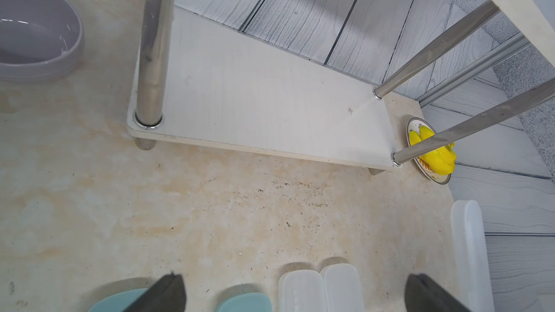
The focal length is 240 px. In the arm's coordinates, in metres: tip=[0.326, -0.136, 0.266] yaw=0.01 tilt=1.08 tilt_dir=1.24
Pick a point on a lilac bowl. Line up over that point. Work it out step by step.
Lilac bowl: pixel (7, 26)
Going straight down, the gripper lands at: (175, 287)
Gap right in the picture ≈ -0.235 m
Gap up in the picture ≈ 0.239 m
Picture right, in the arm's axes = (cos(yaw), sin(yaw)) = (cos(0.01), sin(0.01)) = (1.000, 0.010)
Picture up, in the arm's axes = (-sin(yaw), cos(yaw)) = (-0.010, 1.000)
Move = gap right * picture right + gap up * picture up = -0.235 * (1.000, 0.010) + 0.239 * (-0.010, 1.000) = (-0.237, 0.237) m
Target = tip + move = (0.326, -0.136) + (-0.237, 0.237) = (0.089, 0.101) m
Length of the move = sqrt((-0.237)^2 + 0.237^2) = 0.335 m
Already lined up (within 0.02 m)? 0.335 >= 0.02, so no
